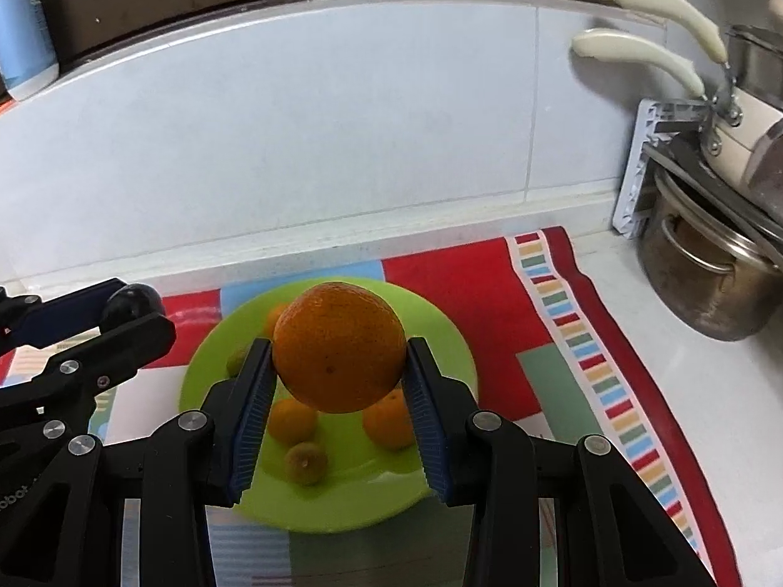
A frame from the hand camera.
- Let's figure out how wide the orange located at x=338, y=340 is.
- 3.7 centimetres
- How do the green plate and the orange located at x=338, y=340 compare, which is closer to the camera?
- the orange
